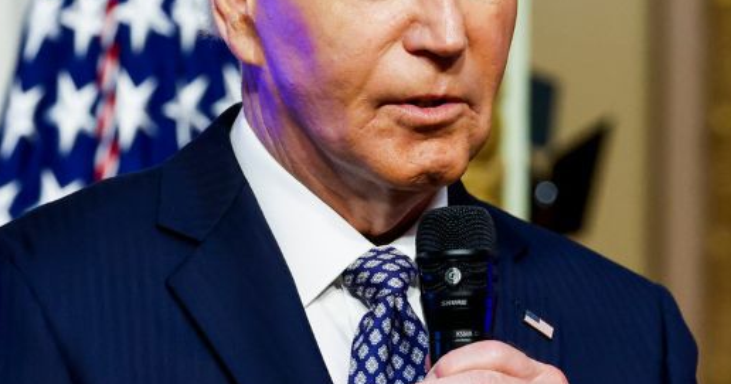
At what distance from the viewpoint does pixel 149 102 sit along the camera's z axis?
5341mm

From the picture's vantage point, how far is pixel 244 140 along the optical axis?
10.8 ft

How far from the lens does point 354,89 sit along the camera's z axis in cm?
294

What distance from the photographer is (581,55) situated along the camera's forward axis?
334 inches

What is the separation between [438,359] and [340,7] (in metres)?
0.37

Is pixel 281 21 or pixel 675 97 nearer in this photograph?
pixel 281 21

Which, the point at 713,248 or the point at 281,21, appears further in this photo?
the point at 713,248

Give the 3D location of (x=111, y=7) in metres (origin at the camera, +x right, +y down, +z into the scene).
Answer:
(-0.36, -0.26, 5.41)

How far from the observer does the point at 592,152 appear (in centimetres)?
750

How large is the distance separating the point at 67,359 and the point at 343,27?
1.08 ft

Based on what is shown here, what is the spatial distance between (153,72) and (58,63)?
0.13 metres

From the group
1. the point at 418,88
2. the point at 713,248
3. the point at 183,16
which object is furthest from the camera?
the point at 713,248

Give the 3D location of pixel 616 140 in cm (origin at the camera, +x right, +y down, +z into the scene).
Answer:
(56, -11, 852)

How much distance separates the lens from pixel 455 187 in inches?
132

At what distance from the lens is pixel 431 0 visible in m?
2.93

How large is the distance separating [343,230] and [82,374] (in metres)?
0.33

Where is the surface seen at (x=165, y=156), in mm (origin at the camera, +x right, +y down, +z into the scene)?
(-275, -49, 5293)

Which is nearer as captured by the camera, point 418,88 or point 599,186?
point 418,88

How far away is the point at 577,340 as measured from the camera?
3274 mm

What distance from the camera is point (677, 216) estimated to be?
828 centimetres

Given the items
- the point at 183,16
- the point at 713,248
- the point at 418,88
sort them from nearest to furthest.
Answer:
1. the point at 418,88
2. the point at 183,16
3. the point at 713,248

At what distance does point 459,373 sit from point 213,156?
650mm

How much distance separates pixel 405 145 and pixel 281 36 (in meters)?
0.15
